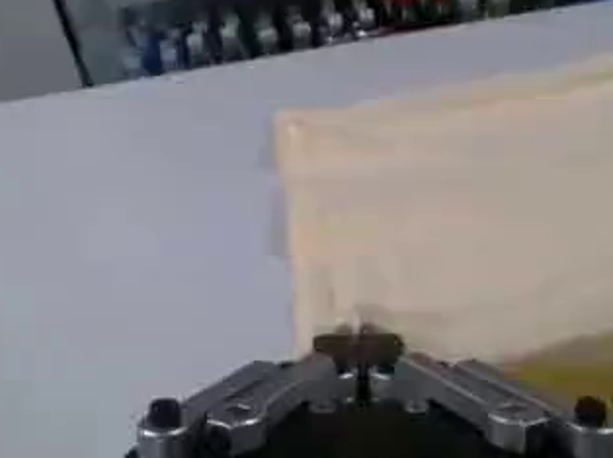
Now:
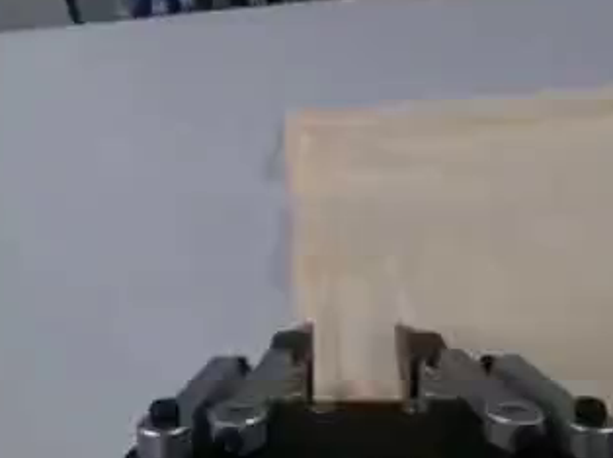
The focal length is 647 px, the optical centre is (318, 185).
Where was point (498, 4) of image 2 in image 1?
[541, 34]
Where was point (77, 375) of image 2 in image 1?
out of view
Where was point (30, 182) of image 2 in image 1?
[33, 281]
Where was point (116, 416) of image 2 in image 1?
out of view
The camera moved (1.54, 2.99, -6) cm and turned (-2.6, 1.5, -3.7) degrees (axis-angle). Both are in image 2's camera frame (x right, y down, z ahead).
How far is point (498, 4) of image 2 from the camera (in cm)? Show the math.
Same point in image 1: (541, 34)
Lens distortion: small
With the camera's turn undone = (541, 34) rotated by (2.6, -1.5, 3.7) degrees = (535, 18)
Parallax in x = 535 - 498 = 37 px
Pixels from centre = 535 - 318 = 217 px
Depth = (focal length × move right - pixels from centre × move ahead) / parallax = (647 × 1.54 - 217 × (-6)) / 37 = (996.38 - (-1302)) / 37 = 2298.38 / 37 = 62.1 cm
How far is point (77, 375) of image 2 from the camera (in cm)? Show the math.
Same point in image 1: out of view, so can't triangulate
Depth ≈ 28.5 cm
